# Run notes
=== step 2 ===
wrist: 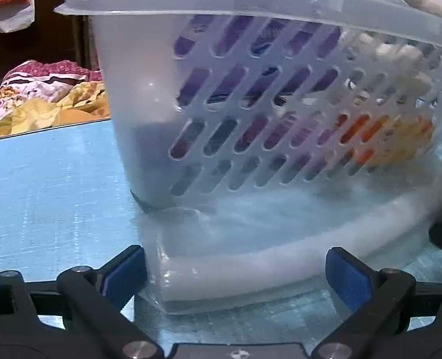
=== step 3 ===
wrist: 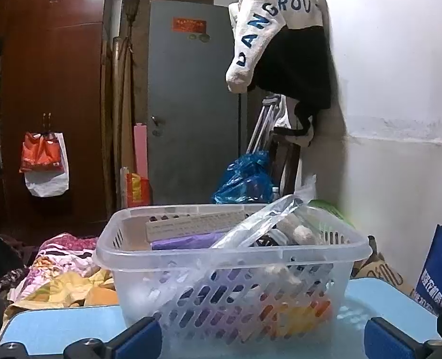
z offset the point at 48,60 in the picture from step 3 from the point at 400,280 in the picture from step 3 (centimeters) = 117.6
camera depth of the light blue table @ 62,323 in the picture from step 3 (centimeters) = 40.7
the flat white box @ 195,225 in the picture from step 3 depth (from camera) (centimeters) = 42.1
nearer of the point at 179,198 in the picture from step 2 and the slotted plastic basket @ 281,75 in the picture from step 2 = slotted plastic basket @ 281,75 in the picture from step 2
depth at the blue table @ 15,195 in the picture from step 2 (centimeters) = 19.2
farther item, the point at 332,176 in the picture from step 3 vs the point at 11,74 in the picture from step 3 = point at 11,74 in the picture from step 3
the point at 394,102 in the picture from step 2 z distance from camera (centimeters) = 17.6
